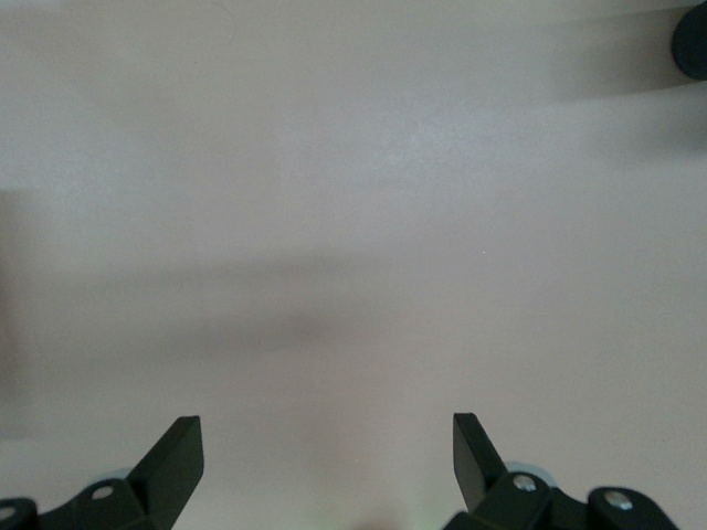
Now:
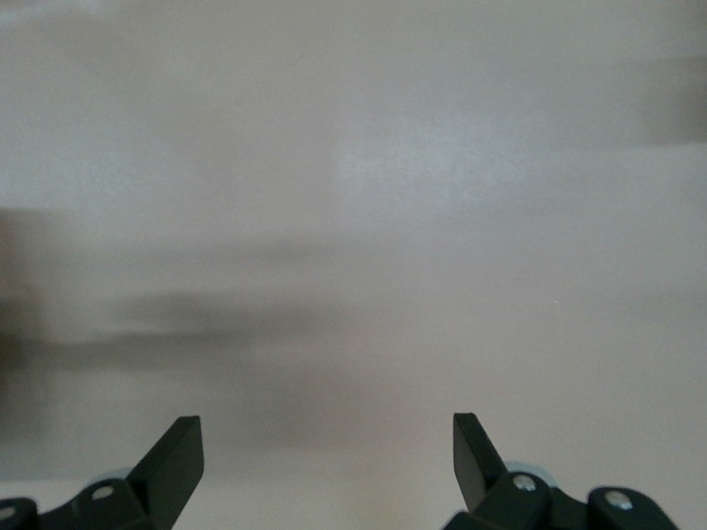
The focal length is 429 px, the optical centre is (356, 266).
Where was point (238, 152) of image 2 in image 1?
[183, 127]
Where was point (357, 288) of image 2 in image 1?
[299, 247]
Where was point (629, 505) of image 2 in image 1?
on the gripper
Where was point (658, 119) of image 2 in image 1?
[565, 77]
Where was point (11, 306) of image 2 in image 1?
out of view
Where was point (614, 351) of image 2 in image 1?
[540, 295]
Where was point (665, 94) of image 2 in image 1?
[569, 53]
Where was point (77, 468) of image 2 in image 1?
[58, 425]
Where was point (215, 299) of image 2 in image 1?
[172, 263]
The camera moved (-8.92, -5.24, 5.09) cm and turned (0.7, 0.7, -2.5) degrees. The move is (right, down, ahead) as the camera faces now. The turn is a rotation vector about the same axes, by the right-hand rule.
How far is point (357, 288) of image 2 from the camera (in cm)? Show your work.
In image 1: (299, 247)
Lens distortion: small
With the camera's turn undone = (299, 247) rotated by (-0.7, -0.7, 2.5) degrees = (294, 250)
Disparity in x = 294 - 357 = -63 px
Pixels from centre = 294 - 356 = -62 px
Depth = (focal length × move right - pixels from centre × move ahead) / disparity = (429 × (-8.92) - (-62) × 5.09) / (-63) = (-3826.68 - (-315.58)) / (-63) = -3511.1 / (-63) = 55.7 cm
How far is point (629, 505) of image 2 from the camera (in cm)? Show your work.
In image 1: it moves with the camera, so can't triangulate
Estimated depth ≈ 9.3 cm
